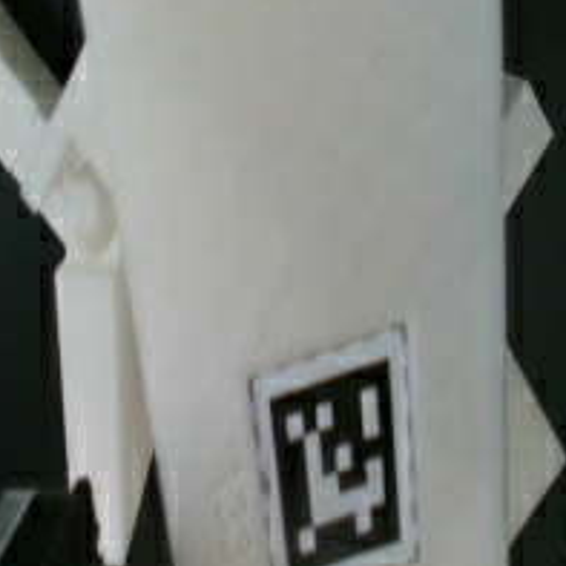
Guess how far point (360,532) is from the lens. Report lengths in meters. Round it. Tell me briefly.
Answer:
Measured from the camera, point (360,532) is 0.08 m away.
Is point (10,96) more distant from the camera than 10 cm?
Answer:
Yep.
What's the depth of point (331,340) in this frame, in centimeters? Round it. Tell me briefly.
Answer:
The estimated depth of point (331,340) from the camera is 7 cm.
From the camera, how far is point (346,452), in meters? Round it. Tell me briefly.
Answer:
The range from the camera to point (346,452) is 0.08 m.
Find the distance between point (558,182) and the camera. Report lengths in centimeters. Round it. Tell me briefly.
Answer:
The z-distance from the camera to point (558,182) is 24 cm.
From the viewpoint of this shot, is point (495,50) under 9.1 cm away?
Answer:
Yep.
